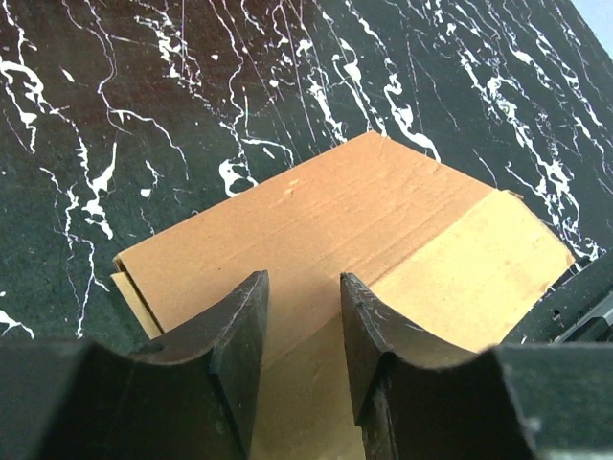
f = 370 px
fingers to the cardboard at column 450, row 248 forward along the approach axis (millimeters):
25
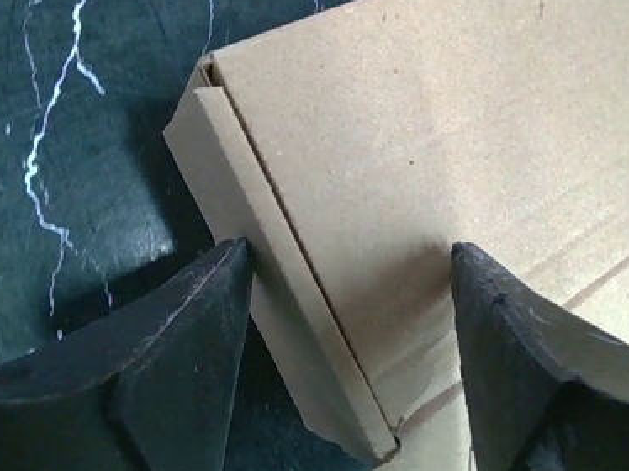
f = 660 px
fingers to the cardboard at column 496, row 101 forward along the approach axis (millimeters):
38
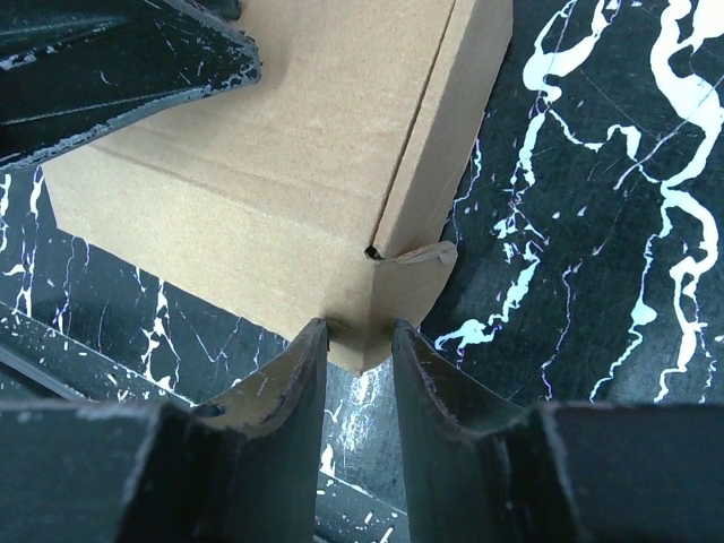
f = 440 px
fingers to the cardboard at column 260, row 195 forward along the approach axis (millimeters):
31
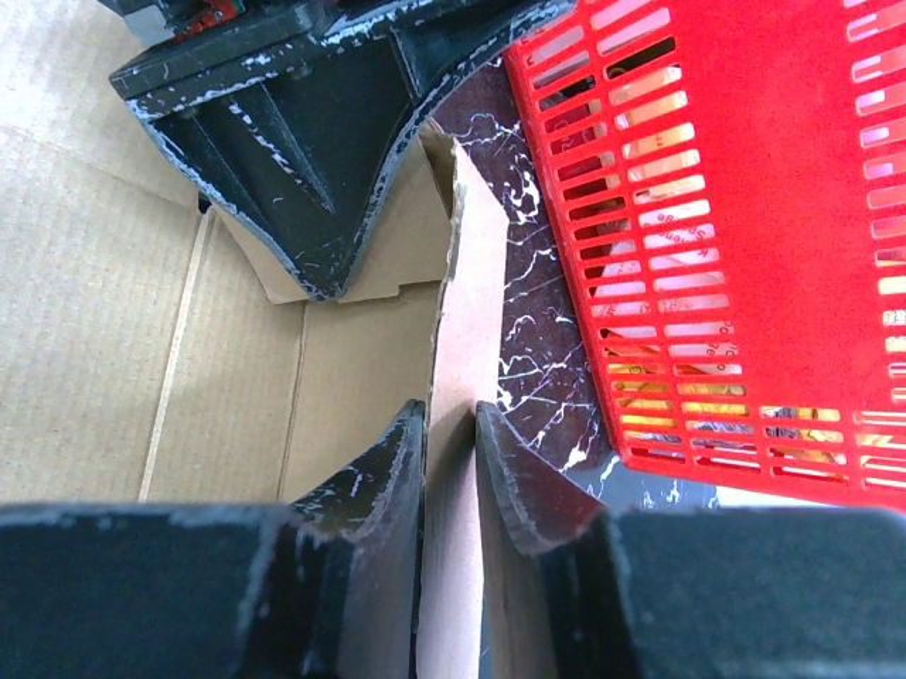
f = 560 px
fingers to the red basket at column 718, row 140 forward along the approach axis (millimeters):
203
